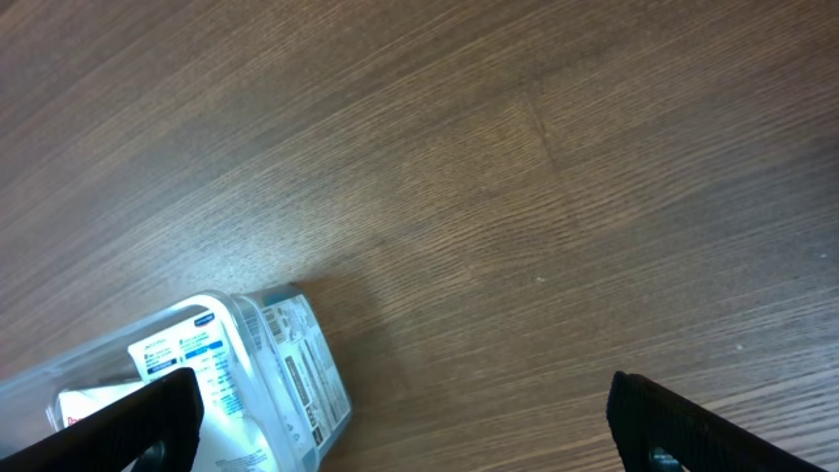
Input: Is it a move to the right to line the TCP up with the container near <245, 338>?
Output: No
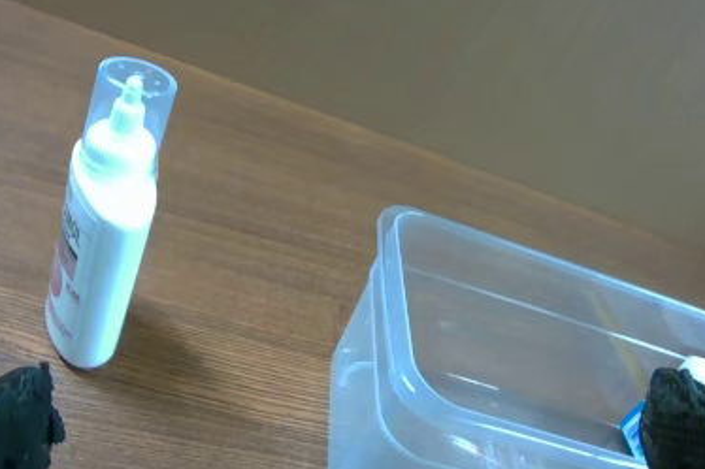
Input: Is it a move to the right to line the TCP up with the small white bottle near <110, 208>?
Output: No
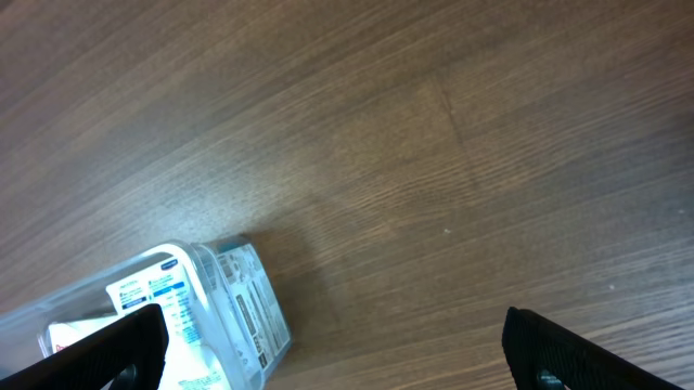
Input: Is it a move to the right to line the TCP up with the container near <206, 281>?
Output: No
